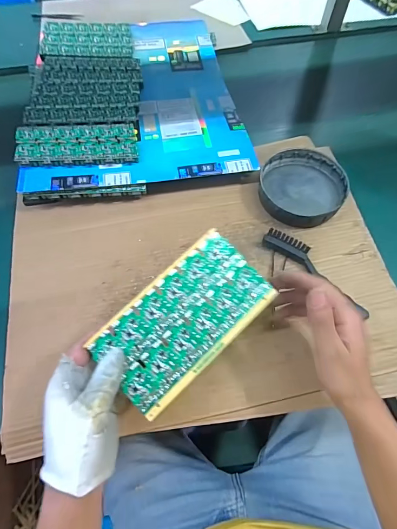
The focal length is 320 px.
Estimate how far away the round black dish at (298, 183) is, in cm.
50.4
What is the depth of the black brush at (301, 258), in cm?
44.4
